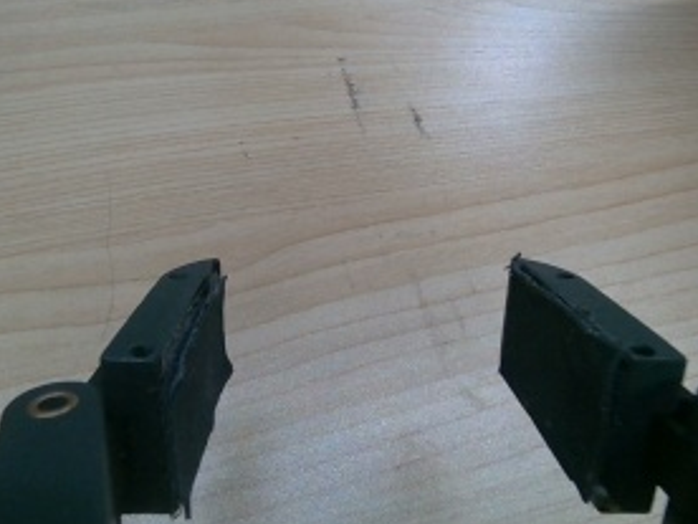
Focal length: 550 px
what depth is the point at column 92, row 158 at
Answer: 18.0 centimetres
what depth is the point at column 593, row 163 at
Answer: 19.7 centimetres
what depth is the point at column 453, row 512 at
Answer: 13.0 centimetres
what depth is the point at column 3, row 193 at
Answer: 16.9 centimetres
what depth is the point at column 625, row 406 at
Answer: 7.4 centimetres
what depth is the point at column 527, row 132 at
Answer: 20.3 centimetres
